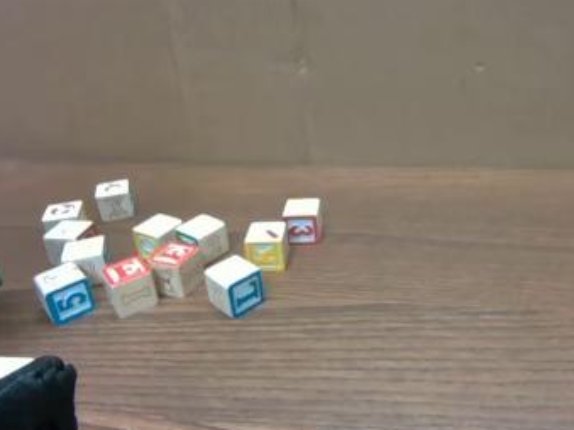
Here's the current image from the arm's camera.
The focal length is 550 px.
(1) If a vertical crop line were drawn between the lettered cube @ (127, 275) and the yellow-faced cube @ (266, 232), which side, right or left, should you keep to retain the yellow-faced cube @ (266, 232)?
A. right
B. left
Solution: A
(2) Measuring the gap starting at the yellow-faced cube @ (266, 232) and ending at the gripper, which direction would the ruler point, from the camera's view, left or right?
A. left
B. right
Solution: B
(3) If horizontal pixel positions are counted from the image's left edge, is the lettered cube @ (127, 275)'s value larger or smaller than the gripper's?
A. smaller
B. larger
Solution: A
